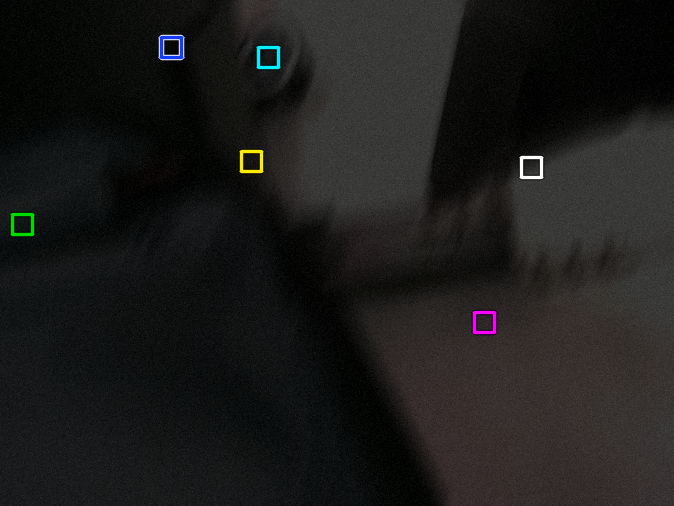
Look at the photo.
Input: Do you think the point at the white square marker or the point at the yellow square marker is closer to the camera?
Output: The closer one is the point at the yellow square marker.
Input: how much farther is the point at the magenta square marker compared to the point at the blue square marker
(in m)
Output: 0.273 m.
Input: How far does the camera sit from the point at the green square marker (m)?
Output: Estimated at 0.300 m.
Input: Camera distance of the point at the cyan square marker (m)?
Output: Its depth is about 0.326 m.
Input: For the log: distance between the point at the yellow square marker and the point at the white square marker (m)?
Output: Best guess: 0.323 m.
